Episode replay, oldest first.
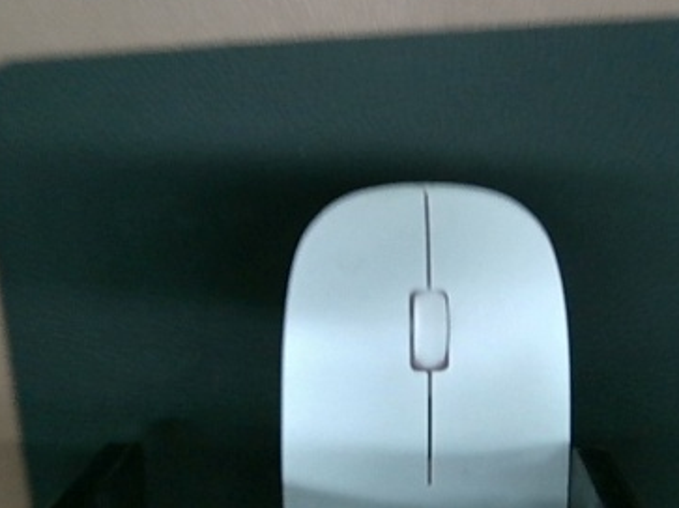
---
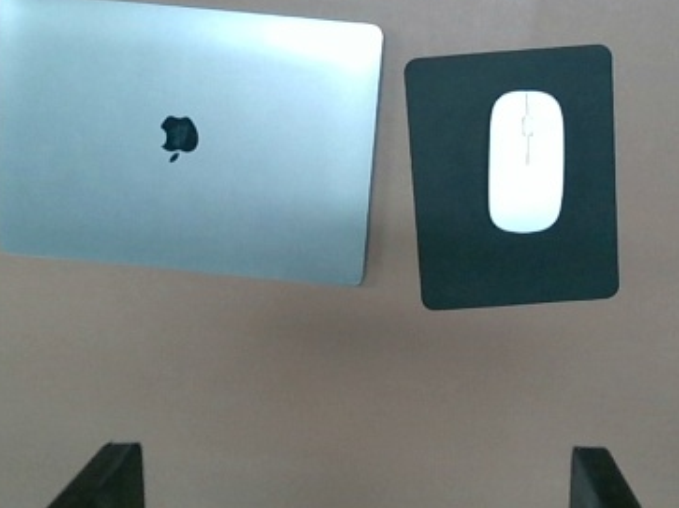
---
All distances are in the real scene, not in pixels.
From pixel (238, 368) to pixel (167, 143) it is 0.200 m.
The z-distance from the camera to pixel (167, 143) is 0.584 m.
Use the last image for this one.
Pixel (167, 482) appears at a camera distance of 0.672 m.
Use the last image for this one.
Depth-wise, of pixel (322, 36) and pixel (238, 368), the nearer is pixel (322, 36).
